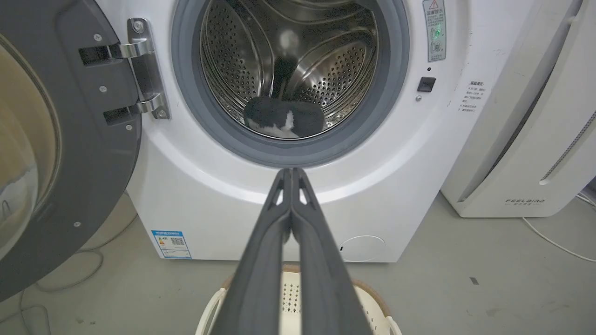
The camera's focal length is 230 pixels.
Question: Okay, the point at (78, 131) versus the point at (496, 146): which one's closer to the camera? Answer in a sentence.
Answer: It's the point at (78, 131).

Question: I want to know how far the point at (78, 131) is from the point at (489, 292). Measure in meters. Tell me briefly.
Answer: Around 0.908 m, point to point.

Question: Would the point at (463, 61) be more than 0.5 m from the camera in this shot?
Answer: Nope

